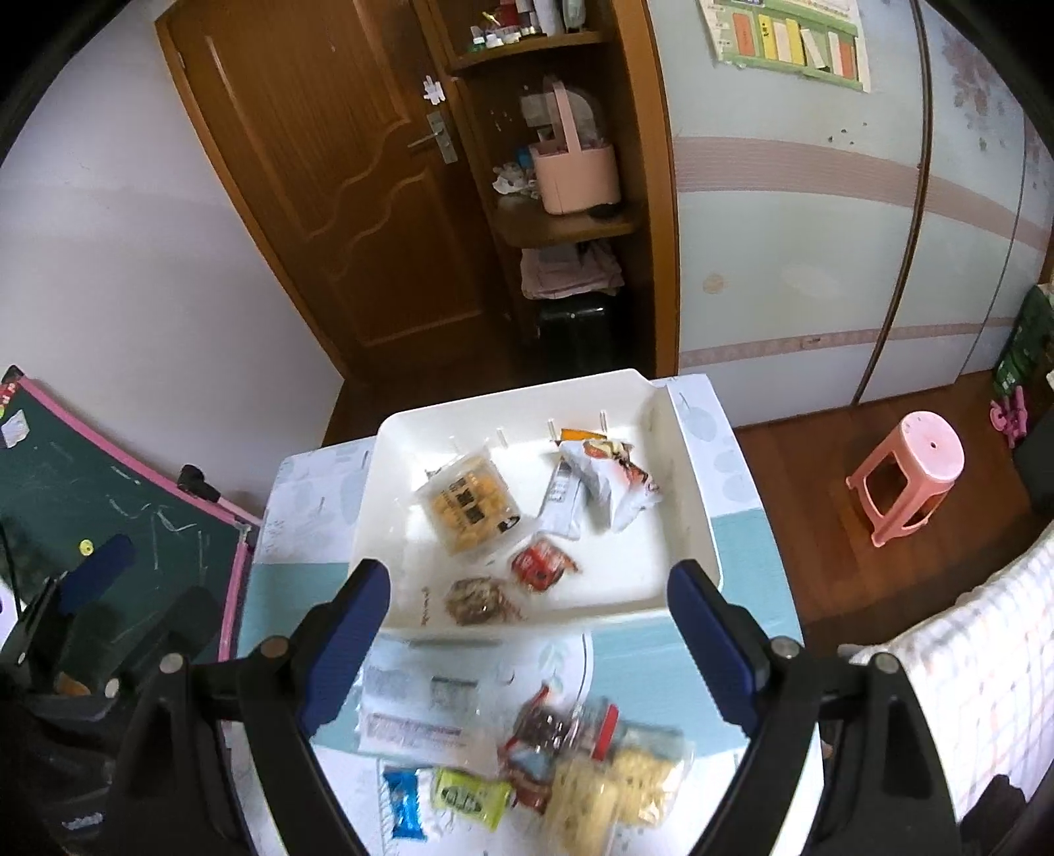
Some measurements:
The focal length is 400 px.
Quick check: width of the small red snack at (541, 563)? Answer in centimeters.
Something like 5.2 centimeters.
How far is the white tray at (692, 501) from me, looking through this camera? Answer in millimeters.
I'd say 324 millimeters.
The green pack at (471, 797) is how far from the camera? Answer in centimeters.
It's roughly 24.6 centimeters from the lens.
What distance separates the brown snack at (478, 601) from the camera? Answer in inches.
Close to 14.0 inches.
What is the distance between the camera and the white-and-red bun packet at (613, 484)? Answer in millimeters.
It's roughly 357 millimeters from the lens.
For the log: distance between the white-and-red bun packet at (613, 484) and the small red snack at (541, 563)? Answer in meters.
Just about 0.099 meters.
